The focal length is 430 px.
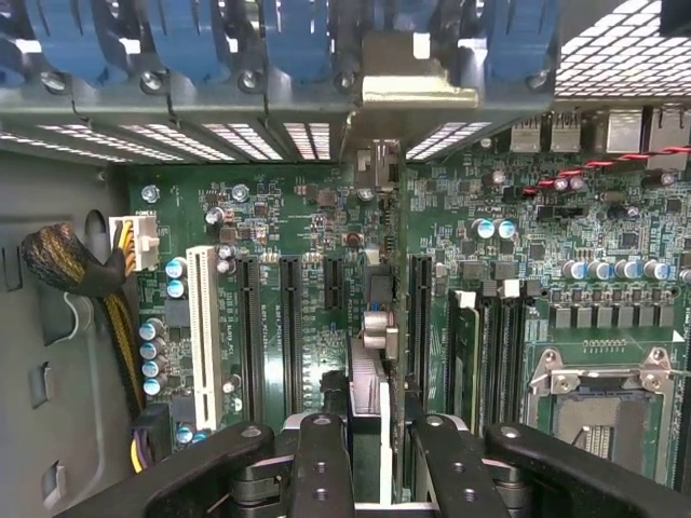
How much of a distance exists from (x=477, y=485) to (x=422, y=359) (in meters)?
0.13

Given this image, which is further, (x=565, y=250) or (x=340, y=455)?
(x=565, y=250)

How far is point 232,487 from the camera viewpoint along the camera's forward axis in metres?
0.09

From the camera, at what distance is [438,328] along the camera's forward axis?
209 millimetres

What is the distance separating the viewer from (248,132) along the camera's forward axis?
11.6 cm

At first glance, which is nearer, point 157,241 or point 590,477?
point 590,477

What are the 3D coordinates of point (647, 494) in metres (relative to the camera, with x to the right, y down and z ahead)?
(0.056, 0.043, 0.078)

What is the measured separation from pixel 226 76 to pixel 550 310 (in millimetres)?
187

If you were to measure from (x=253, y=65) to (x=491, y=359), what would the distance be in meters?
0.18

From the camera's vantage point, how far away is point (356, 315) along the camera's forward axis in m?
0.21

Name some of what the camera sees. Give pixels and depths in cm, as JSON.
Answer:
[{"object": "green motherboard", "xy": [313, 227], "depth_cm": 20.1}, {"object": "gpu", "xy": [370, 405], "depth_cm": 12.1}]

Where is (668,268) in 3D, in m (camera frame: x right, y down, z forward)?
(0.155, 0.002, 0.200)

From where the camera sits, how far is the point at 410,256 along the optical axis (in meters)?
0.20

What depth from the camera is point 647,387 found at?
211 mm

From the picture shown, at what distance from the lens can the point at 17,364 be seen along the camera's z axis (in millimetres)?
137

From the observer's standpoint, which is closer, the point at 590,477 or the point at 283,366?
the point at 590,477

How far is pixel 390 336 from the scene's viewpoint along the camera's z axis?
0.13m

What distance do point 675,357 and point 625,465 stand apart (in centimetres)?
6.2
